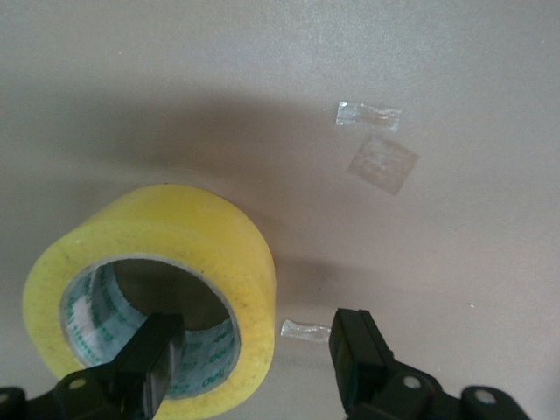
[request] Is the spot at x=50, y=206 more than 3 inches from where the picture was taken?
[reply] yes
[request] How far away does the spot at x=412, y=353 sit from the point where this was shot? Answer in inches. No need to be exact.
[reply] 8
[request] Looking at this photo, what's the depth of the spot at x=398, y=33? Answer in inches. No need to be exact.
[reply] 6
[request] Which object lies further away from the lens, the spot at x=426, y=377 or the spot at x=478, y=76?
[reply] spot at x=478, y=76
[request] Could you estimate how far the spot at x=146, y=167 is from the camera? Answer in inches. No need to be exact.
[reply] 7
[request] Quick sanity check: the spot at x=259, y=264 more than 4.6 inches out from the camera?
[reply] yes
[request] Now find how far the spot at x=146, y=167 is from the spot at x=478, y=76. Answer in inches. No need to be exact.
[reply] 6
